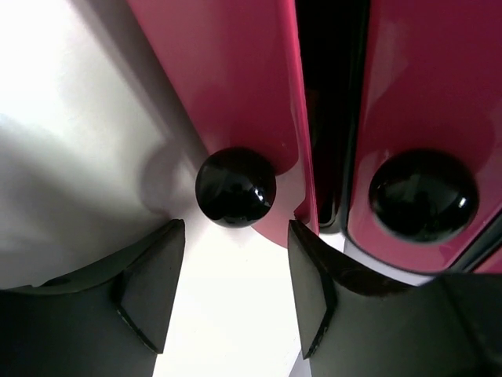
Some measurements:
Width-wise, the small black knob at pixel (236, 180) comes in at three centimetres.
